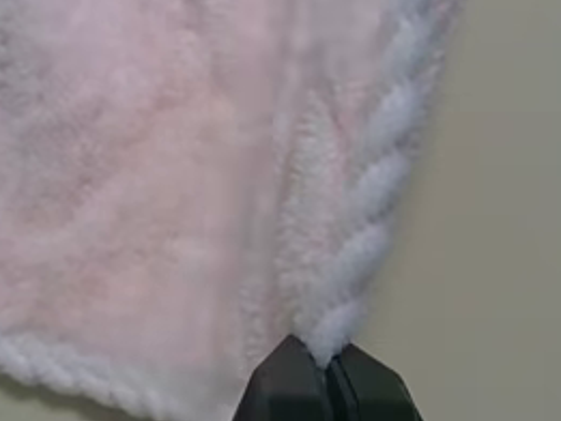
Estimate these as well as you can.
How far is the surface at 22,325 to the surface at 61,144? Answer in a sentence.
The vector from the surface at 22,325 to the surface at 61,144 has a length of 3.7 centimetres.
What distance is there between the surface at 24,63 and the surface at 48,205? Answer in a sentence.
The surface at 24,63 and the surface at 48,205 sit about 3.0 centimetres from each other.
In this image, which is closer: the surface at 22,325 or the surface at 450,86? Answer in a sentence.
Measured from the camera, the closer of the surface at 22,325 and the surface at 450,86 is the surface at 22,325.
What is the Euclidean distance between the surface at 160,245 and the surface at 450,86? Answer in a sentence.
The straight-line distance between the surface at 160,245 and the surface at 450,86 is 9.4 centimetres.
